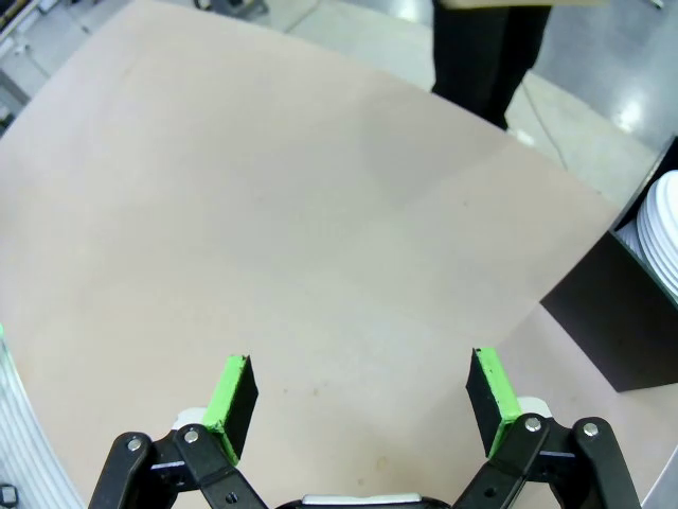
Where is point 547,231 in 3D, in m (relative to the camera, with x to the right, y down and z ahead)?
(0.187, -0.028, 0.312)

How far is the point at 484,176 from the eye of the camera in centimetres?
34.2

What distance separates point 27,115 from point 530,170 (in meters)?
0.950

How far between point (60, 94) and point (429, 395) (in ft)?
2.737

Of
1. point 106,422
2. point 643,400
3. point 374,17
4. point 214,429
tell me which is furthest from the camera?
point 374,17

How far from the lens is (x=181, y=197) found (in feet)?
1.329

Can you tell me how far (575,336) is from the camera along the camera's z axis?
269 millimetres

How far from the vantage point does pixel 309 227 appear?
0.359 metres

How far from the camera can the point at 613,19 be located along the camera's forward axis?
144.9 cm

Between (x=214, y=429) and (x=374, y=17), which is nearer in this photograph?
(x=214, y=429)

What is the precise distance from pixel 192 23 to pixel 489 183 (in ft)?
1.843

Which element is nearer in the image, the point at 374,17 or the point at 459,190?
the point at 459,190

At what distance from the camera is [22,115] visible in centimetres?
61.5

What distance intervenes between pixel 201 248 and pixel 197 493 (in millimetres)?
240

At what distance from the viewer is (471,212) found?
1.091 ft

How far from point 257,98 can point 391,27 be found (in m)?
1.654

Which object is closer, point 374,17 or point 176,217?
point 176,217

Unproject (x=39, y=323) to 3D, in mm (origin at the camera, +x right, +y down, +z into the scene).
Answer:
(-395, 80, 395)

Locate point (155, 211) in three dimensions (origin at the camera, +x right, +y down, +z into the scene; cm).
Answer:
(-21.2, -6.0, 40.8)

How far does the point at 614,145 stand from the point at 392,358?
4.889 feet

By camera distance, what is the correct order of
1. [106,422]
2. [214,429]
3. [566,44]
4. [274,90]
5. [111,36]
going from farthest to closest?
[566,44], [111,36], [274,90], [106,422], [214,429]

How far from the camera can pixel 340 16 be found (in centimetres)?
180.1

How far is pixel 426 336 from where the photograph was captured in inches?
11.99
